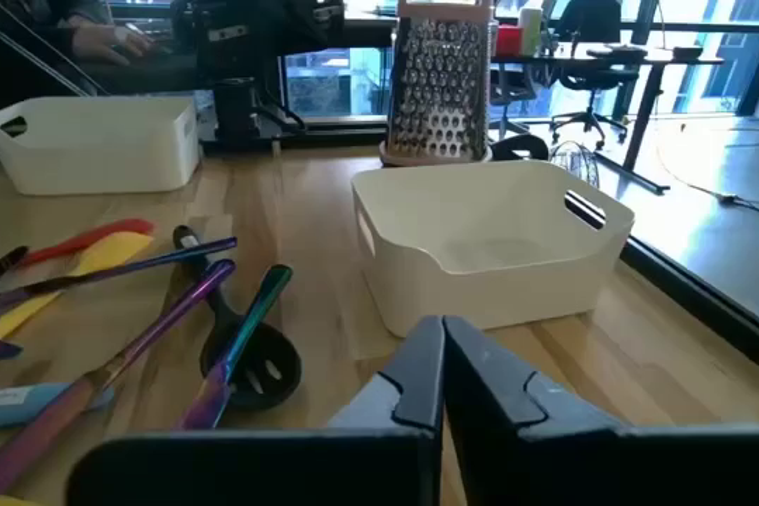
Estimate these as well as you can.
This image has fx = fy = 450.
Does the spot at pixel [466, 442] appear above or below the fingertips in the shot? below
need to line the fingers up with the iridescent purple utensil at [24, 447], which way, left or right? left
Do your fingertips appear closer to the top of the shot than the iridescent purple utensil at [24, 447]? yes
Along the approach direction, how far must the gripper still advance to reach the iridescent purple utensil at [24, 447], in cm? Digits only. 7.8
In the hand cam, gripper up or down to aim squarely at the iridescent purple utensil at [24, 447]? down
